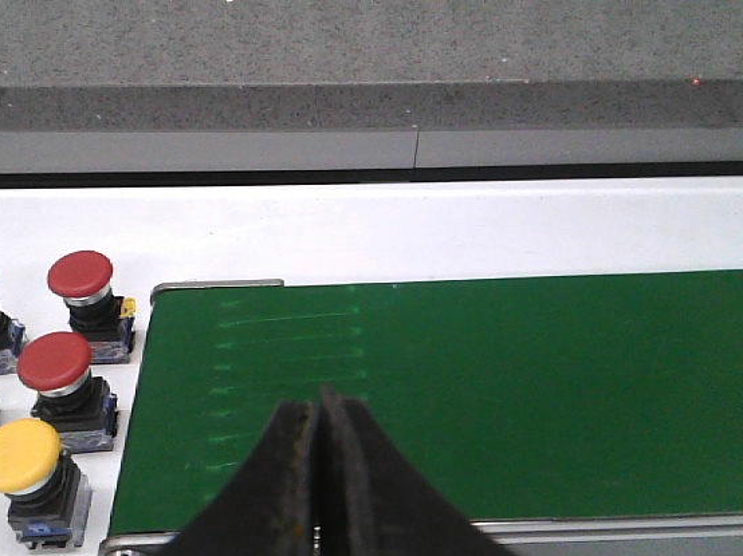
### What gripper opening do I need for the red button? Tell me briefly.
The red button: about 0.037 meters.

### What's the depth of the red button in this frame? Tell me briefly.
Roughly 0.347 meters from the viewpoint.

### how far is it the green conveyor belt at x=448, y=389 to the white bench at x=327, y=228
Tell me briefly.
Roughly 0.225 meters in a straight line.

